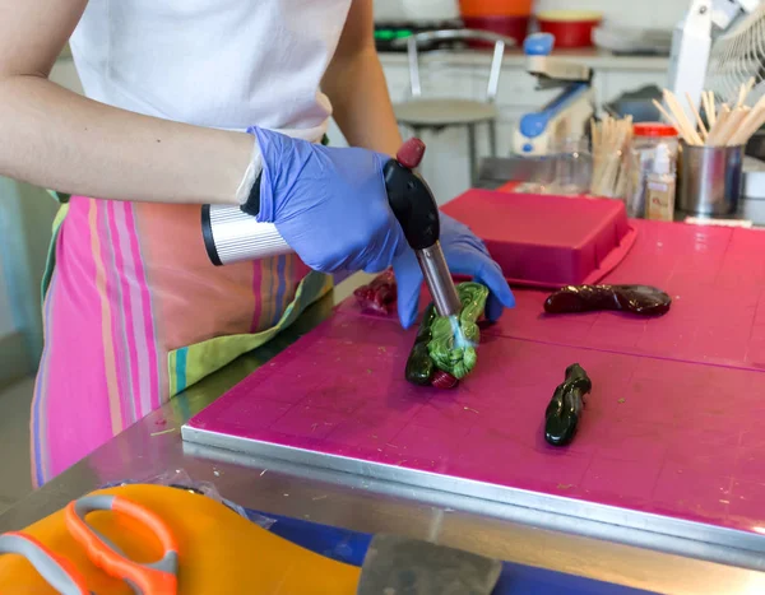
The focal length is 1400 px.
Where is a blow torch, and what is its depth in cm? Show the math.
Pixel: (403, 203)
Opposite edges: (202, 231), (439, 226)
Apparent span = sqrt((439 - 202)^2 + (231 - 226)^2) = 237 px
True span ≈ 22.5 cm
Depth = focal length * true span / apparent span = 1400 * 22.5 / 237 = 132.9 cm
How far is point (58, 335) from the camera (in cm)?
149.8
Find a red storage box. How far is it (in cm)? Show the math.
Pixel: (547, 236)
Opposite edges: (443, 208), (629, 249)
Apparent span = sqrt((629 - 443)^2 + (249 - 208)^2) = 190 px
True span ≈ 22.9 cm
Depth = focal length * true span / apparent span = 1400 * 22.9 / 190 = 168.7 cm
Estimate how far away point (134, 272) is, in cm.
145.3
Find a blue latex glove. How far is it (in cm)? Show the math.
Pixel: (328, 204)
Opposite edges: (249, 130), (392, 260)
Apparent span = sqrt((392 - 249)^2 + (260 - 130)^2) = 193 px
True span ≈ 18.1 cm
Depth = focal length * true span / apparent span = 1400 * 18.1 / 193 = 131.3 cm
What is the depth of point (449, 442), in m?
1.238
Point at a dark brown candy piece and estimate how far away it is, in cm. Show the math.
Pixel: (610, 300)
Opposite edges: (547, 300), (671, 300)
Apparent span = 671 - 547 = 124 px
True span ≈ 13.4 cm
Depth = focal length * true span / apparent span = 1400 * 13.4 / 124 = 151.3 cm
